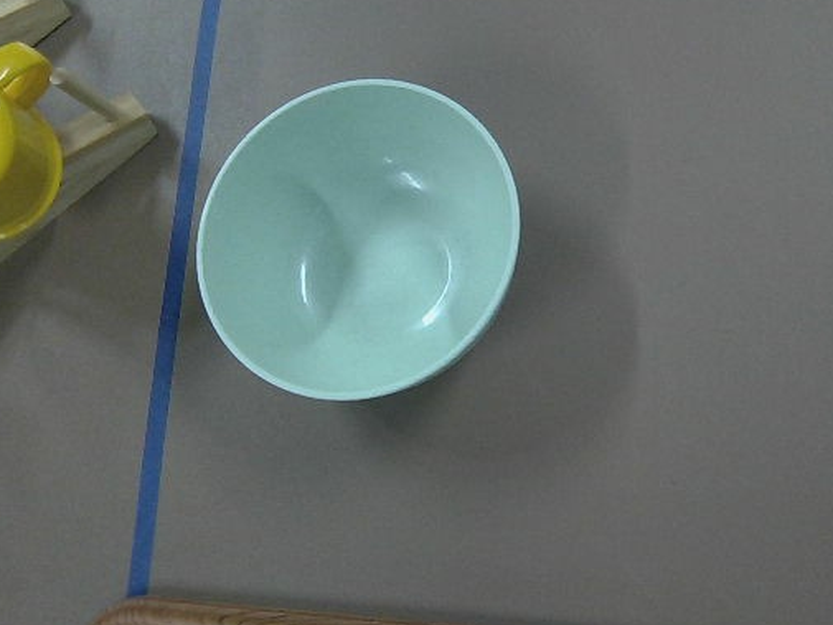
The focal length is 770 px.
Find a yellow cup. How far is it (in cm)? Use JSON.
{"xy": [15, 144], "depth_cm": 31.6}
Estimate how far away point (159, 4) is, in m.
0.43
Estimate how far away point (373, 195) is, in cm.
36.1
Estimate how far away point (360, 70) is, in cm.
39.4
